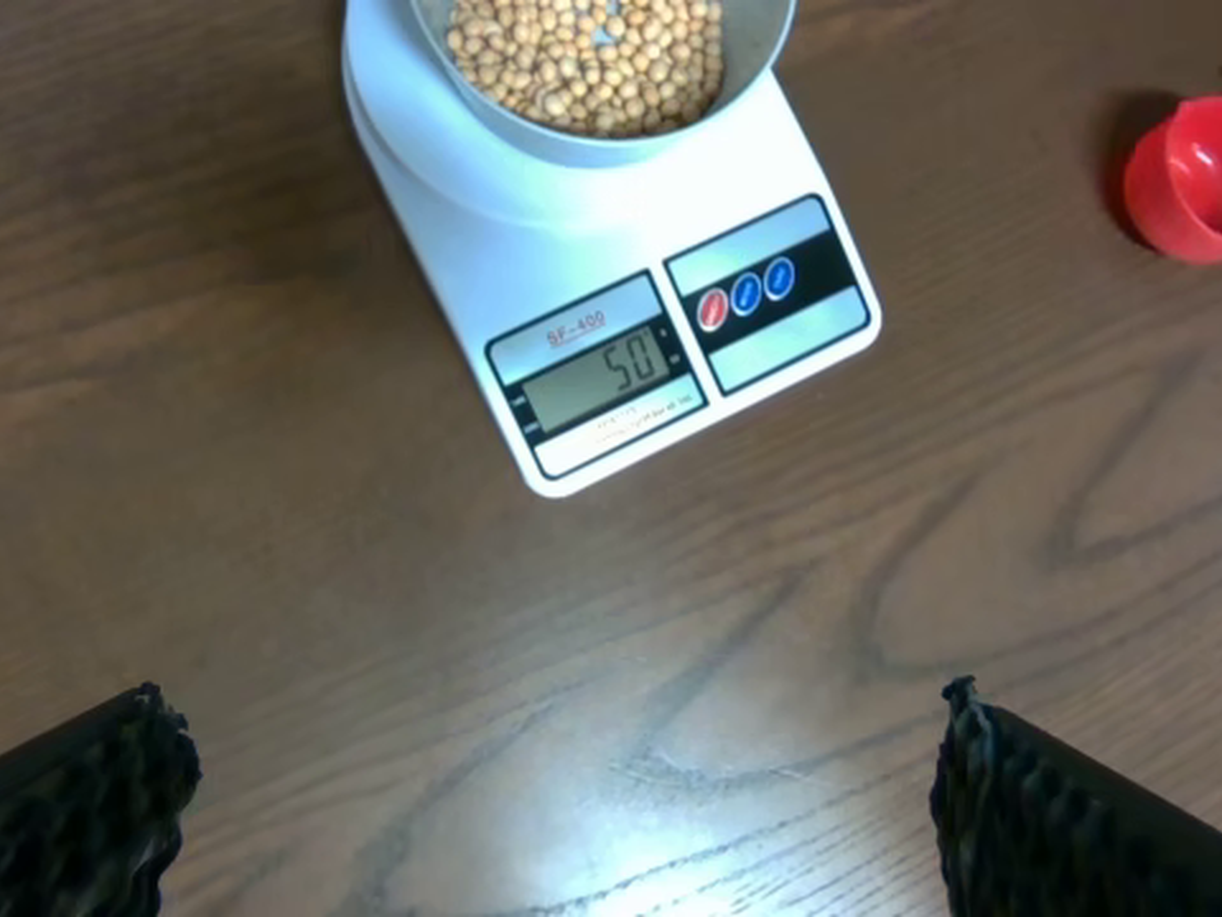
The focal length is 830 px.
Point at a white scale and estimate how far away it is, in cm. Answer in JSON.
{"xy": [653, 284], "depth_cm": 30.3}
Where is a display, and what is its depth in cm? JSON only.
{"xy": [619, 368], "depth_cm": 30.3}
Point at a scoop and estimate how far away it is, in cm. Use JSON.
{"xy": [1213, 174], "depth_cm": 34.0}
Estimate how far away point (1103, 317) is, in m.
0.347
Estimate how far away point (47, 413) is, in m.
0.297
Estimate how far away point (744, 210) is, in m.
0.308
